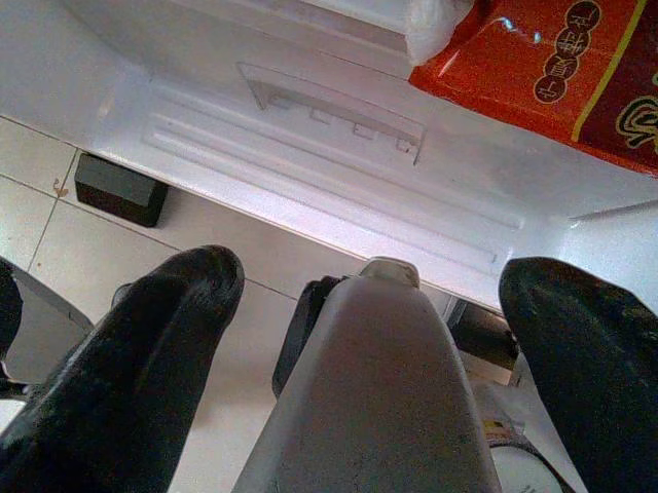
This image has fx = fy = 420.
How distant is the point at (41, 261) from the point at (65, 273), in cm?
4.3 cm

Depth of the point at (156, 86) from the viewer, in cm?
42.9 cm

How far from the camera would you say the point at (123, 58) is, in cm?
41.1 cm

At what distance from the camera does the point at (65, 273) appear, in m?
0.633 m

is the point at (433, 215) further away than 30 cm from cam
Yes

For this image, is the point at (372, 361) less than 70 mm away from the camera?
No

